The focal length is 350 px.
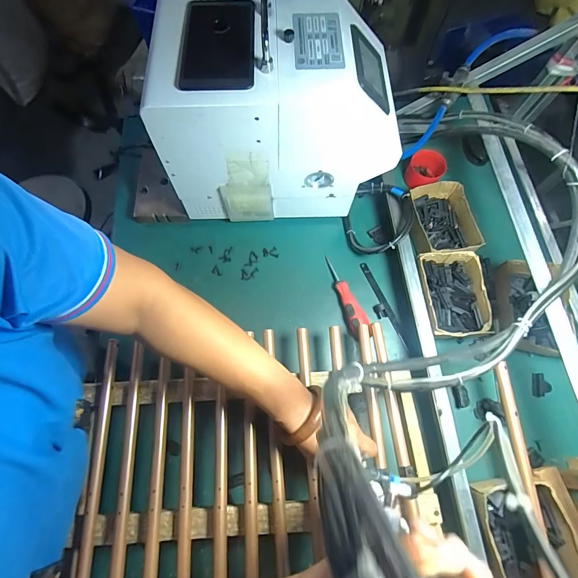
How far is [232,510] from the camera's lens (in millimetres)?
477

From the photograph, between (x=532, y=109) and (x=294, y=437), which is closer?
(x=294, y=437)

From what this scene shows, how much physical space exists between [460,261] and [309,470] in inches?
16.31

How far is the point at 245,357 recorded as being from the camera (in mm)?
410

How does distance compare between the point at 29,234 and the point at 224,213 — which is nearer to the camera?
the point at 29,234

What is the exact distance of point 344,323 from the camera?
0.607 metres

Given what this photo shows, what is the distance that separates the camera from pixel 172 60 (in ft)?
1.327

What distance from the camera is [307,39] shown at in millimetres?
423

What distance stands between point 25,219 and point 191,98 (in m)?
0.254

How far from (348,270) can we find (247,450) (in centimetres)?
34.2

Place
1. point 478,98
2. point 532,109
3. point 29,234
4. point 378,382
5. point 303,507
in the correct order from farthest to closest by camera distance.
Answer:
point 532,109 → point 478,98 → point 303,507 → point 378,382 → point 29,234

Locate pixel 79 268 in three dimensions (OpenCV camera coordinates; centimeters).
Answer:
(-16.8, -1.8, 27.1)

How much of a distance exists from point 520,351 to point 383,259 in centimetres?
26.2

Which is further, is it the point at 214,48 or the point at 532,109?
the point at 532,109

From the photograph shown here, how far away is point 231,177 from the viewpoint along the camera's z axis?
1.735 ft

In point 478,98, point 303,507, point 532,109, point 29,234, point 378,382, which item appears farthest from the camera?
point 532,109

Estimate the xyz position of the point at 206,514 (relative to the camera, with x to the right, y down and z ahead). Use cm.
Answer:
(-11.0, 29.3, 47.6)

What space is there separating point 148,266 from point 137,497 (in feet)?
1.089

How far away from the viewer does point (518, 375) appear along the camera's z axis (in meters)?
0.592

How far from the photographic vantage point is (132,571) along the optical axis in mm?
487

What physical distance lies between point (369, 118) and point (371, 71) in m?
0.074

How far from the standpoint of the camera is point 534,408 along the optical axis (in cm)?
57.9

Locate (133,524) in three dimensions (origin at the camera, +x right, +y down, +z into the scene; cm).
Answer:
(-20.3, 30.3, 46.7)
